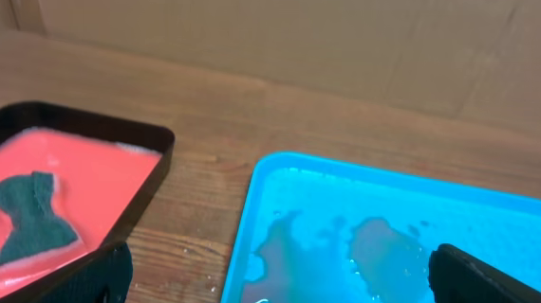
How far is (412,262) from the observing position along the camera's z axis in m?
0.296

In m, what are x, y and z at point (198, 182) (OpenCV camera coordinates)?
(-0.080, 0.035, 0.348)

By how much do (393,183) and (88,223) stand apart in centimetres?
33.3

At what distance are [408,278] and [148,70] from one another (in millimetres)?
509

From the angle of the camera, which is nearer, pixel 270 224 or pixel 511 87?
pixel 270 224

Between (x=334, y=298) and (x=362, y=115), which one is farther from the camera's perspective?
(x=362, y=115)

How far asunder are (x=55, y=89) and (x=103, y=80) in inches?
2.61

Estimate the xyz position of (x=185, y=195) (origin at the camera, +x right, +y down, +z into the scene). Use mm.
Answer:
(-89, 47, 329)

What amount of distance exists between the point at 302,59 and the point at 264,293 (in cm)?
43.0

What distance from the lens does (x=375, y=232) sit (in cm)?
32.1

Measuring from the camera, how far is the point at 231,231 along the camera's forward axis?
0.302 meters

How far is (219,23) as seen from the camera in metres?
0.551

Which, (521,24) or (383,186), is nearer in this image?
(383,186)

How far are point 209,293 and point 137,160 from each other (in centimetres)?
17.4

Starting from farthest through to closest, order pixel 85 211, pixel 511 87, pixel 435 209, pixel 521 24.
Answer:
pixel 511 87, pixel 521 24, pixel 435 209, pixel 85 211

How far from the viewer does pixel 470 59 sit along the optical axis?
52.2cm

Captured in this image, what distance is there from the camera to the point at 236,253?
26.5cm

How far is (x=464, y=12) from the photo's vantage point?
48.3 cm

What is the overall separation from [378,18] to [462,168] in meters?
0.277

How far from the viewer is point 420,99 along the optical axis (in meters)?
0.577

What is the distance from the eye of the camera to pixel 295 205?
335mm

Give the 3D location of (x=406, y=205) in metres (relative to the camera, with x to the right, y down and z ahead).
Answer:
(0.162, 0.065, 0.360)

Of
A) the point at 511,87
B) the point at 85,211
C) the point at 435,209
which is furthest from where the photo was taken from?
the point at 511,87
